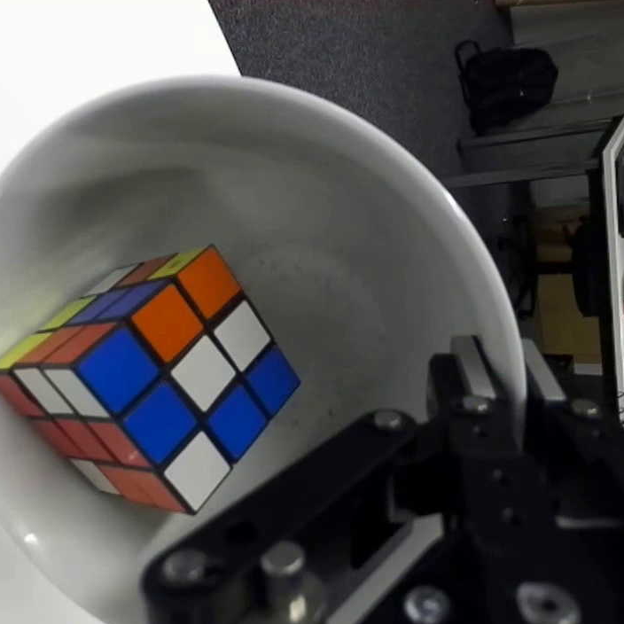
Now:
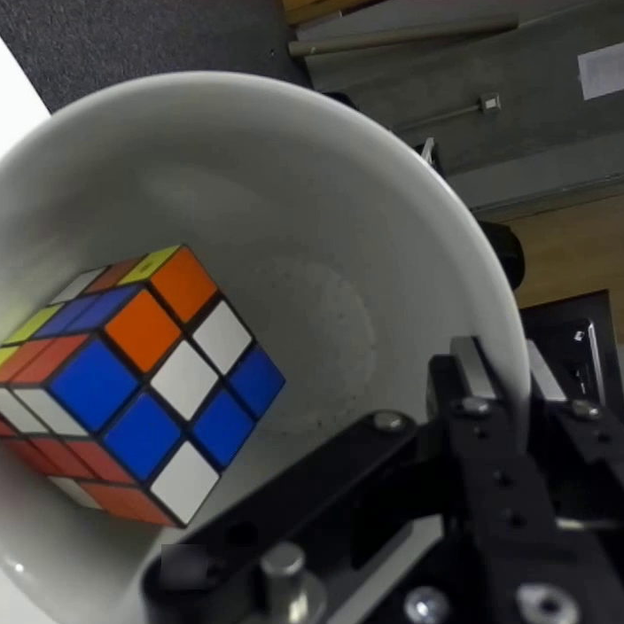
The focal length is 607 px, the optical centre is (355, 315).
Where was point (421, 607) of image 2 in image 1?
moved
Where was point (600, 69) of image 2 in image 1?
out of view
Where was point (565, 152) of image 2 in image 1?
out of view
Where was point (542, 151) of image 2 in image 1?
out of view
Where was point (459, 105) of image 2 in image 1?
out of view
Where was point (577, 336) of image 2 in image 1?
out of view
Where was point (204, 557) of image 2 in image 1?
on the gripper
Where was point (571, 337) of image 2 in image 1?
out of view
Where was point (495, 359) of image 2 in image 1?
on the gripper
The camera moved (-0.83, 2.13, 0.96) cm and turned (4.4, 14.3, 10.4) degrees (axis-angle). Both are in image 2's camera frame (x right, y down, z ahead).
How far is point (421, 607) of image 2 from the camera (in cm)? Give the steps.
Same point in image 1: it moved, so can't triangulate
Estimated depth: about 7.8 cm
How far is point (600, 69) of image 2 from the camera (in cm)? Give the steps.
Same point in image 1: out of view, so can't triangulate
Estimated depth: about 317.4 cm
